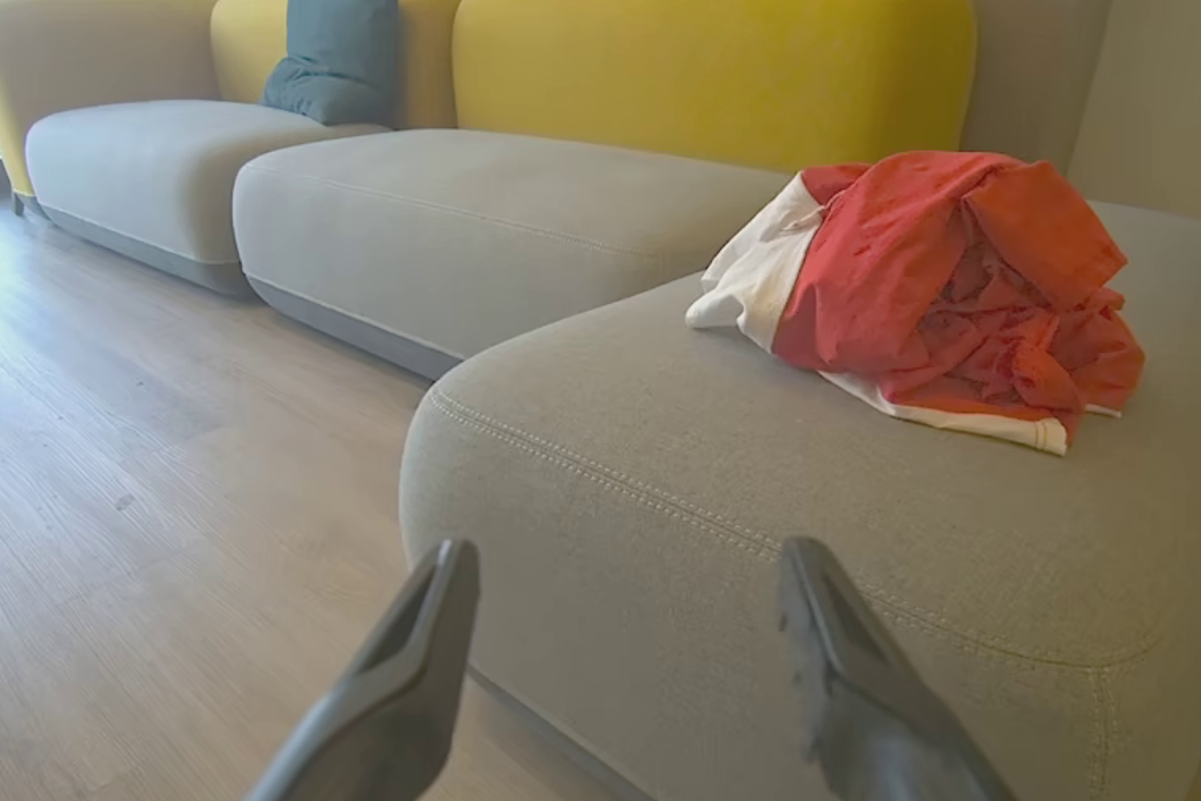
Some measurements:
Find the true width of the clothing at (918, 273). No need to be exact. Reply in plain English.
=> 6 in or so.
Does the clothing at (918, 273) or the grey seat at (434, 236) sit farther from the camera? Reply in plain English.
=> the grey seat
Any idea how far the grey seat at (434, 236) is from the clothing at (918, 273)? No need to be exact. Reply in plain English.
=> Somewhere around 35 in.
